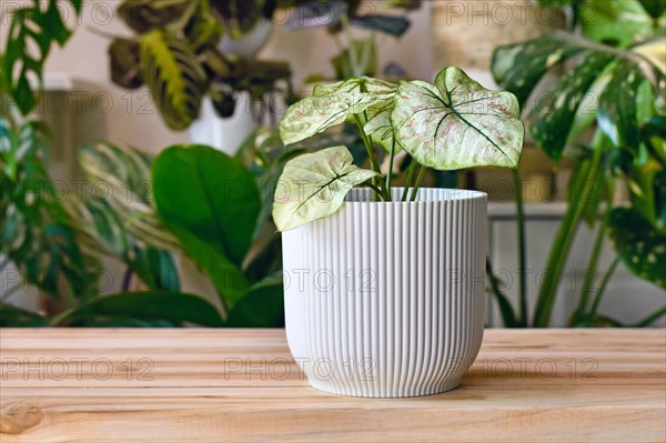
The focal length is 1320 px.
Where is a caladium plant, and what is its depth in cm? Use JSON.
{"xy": [393, 129], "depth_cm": 89.7}
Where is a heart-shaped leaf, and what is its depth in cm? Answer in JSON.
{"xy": [209, 211], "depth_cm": 143.8}
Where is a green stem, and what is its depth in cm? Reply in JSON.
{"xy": [565, 239], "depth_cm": 179.0}
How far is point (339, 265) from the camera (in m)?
0.927
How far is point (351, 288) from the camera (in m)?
0.928
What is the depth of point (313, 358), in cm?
95.7
